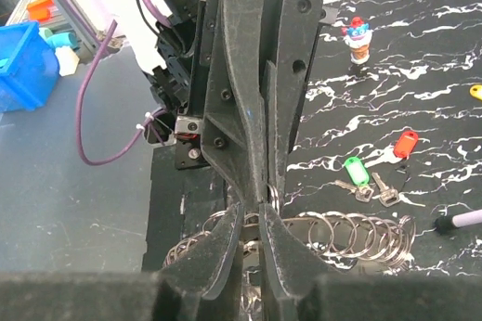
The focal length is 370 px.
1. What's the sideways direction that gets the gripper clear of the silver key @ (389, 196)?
left
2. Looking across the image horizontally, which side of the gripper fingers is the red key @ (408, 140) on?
right
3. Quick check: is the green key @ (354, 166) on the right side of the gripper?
Yes
